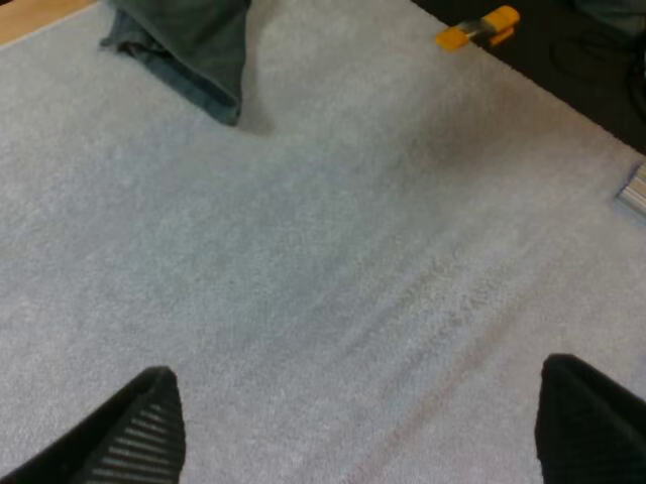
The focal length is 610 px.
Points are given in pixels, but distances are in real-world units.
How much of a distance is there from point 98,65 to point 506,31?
0.468m

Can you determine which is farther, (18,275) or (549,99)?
(549,99)

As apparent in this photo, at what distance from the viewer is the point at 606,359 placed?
1.648ft

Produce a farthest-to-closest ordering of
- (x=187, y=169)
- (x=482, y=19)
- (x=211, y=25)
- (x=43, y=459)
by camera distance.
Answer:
(x=482, y=19)
(x=211, y=25)
(x=187, y=169)
(x=43, y=459)

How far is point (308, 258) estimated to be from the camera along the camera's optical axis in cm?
51.1

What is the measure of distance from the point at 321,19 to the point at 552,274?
371mm

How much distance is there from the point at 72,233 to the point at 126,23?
0.795 ft

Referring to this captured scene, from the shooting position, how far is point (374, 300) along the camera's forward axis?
498mm

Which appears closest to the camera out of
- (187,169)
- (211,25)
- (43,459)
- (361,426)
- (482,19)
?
(43,459)

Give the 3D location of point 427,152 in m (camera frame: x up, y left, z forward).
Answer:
(0.097, -0.089, 0.596)

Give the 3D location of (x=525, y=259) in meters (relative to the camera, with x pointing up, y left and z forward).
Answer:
(-0.006, -0.167, 0.544)

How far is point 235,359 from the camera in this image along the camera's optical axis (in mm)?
454

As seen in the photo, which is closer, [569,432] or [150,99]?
[569,432]

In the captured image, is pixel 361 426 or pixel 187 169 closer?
pixel 361 426

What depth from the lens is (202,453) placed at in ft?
1.363

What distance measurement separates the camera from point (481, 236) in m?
0.550

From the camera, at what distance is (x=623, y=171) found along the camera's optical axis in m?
0.623

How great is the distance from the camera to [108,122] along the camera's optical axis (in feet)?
1.824

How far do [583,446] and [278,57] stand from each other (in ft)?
1.977

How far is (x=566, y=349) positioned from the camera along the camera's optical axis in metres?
0.501

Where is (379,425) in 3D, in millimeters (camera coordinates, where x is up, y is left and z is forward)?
(-124, -31, 444)

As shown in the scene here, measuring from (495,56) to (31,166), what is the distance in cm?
51.0

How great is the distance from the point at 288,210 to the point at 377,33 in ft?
0.873
